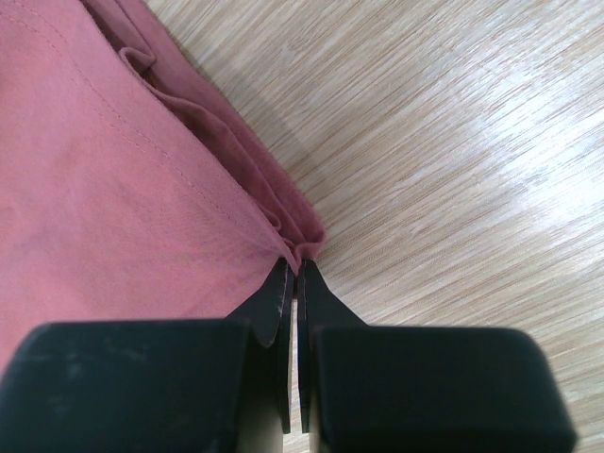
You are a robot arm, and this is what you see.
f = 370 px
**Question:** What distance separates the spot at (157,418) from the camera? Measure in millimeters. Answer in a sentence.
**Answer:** In camera coordinates, the spot at (157,418) has a depth of 30 millimetres.

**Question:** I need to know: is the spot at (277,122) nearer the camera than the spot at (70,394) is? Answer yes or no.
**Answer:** No

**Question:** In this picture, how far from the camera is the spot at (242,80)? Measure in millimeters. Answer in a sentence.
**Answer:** The spot at (242,80) sits 134 millimetres from the camera.

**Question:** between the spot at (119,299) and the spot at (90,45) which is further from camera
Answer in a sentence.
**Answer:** Out of the spot at (119,299) and the spot at (90,45), the one further from the camera is the spot at (119,299).

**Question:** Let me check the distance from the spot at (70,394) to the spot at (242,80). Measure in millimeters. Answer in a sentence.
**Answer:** The 3D distance between the spot at (70,394) and the spot at (242,80) comes to 123 millimetres.

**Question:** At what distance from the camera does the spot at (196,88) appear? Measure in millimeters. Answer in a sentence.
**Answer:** The camera depth at the spot at (196,88) is 137 millimetres.

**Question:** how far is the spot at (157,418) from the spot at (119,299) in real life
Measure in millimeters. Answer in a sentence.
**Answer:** The spot at (119,299) and the spot at (157,418) are 171 millimetres apart.

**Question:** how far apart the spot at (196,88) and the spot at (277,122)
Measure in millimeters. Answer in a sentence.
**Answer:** The straight-line distance between the spot at (196,88) and the spot at (277,122) is 33 millimetres.

